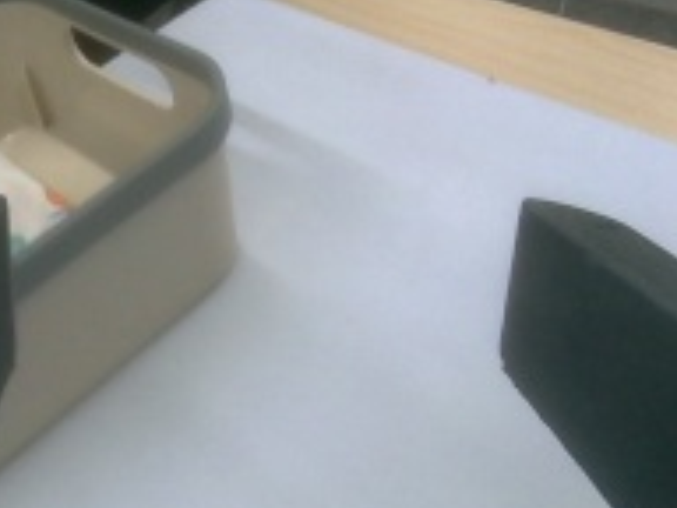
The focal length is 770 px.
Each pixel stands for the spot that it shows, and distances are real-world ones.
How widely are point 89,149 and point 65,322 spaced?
15.4 centimetres

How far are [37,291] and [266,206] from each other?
142mm

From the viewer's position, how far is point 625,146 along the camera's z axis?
0.374m

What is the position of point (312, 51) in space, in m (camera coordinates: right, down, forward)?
(-0.016, -0.118, 0.446)

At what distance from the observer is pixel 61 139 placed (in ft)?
1.302

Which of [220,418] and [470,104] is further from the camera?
[470,104]

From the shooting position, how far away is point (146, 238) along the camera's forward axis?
271 millimetres

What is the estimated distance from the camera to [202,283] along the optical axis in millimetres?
317

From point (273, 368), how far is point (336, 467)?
46 mm

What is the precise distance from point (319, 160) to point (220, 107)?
11.4cm

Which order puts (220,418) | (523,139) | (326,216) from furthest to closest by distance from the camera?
(523,139), (326,216), (220,418)

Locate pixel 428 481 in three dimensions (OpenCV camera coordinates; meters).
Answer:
(0.028, 0.074, 0.269)

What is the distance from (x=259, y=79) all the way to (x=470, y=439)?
0.237 m

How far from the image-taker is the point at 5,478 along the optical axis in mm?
271

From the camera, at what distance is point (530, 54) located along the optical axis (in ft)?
1.512

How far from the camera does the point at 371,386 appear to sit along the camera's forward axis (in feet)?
0.964

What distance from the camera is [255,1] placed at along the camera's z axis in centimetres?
48.8

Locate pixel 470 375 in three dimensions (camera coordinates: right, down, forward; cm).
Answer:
(4.6, 4.3, 29.5)

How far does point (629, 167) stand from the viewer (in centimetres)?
36.4

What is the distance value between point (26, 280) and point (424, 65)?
269 mm

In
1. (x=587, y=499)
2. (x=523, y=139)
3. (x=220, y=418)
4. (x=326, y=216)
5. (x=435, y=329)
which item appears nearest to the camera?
(x=587, y=499)

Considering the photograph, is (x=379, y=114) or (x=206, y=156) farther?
(x=379, y=114)

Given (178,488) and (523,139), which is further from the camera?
(523,139)
